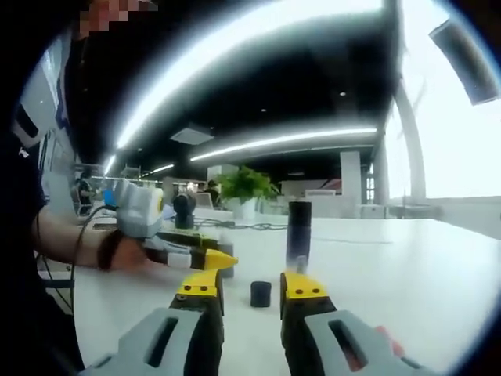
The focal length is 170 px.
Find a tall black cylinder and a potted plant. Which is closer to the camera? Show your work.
Tall black cylinder: pixel (300, 209), depth: about 21.7 cm
Potted plant: pixel (244, 186), depth: about 91.6 cm
Comparison: 21.7 < 91.6
Closer to the camera: tall black cylinder
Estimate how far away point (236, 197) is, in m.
0.941
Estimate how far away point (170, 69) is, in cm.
164.7
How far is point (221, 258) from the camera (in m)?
0.211
